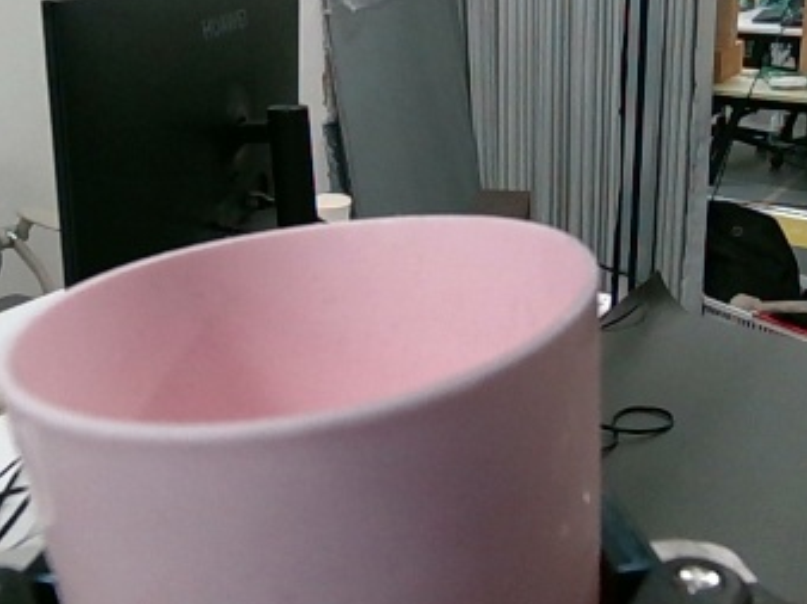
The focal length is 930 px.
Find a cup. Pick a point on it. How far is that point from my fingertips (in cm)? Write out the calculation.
Where the fingertips would meet: pixel (367, 522), depth ≈ 16.4 cm
Cup: pixel (309, 442), depth ≈ 8.1 cm
Ahead = object depth − fingertip depth = 8.1 − 16.4 = -8.3 cm
Right of the fingertips ≈ 0.0 cm
Down from the fingertips ≈ -3.8 cm
Total distance = √(ahead² + right² + down²) = √((-8.3)² + 0.0² + (-3.8)²) = 9.1 cm
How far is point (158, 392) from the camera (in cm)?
13.1
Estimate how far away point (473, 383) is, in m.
0.087
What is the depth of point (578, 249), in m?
0.116
